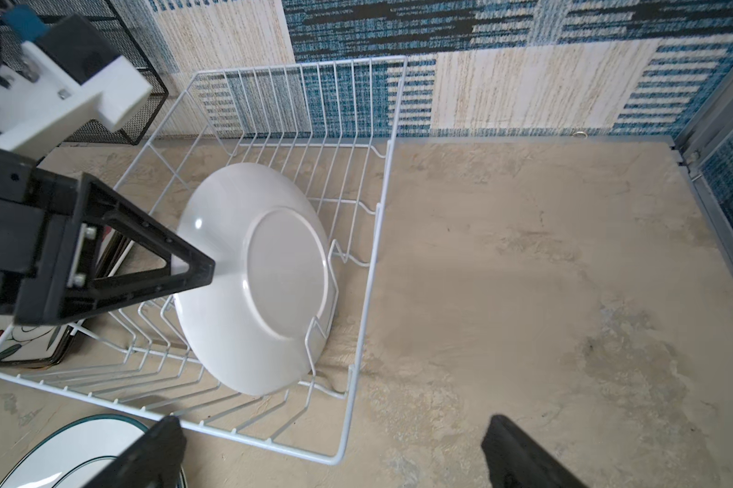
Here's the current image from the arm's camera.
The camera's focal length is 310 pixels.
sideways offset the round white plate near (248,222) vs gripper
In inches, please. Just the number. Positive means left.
+2.6
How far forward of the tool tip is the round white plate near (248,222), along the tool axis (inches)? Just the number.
6.9
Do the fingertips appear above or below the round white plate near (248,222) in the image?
below
